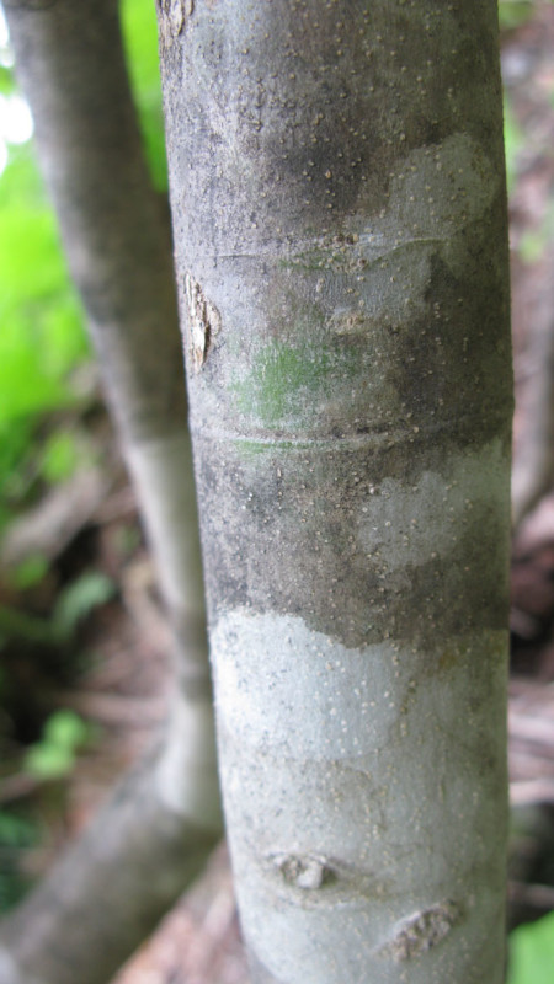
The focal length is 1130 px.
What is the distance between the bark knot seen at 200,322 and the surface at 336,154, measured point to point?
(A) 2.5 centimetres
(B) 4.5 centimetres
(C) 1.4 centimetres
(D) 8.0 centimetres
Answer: (B) 4.5 centimetres
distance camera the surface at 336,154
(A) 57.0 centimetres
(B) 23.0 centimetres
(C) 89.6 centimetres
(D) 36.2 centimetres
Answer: (B) 23.0 centimetres
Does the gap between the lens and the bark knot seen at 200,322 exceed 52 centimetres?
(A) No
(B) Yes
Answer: (A) No
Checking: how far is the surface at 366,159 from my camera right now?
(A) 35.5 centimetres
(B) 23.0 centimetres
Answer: (B) 23.0 centimetres
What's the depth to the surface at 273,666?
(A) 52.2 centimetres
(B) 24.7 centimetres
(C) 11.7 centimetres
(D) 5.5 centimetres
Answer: (B) 24.7 centimetres
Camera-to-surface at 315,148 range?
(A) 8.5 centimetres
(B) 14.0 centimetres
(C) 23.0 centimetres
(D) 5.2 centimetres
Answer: (C) 23.0 centimetres
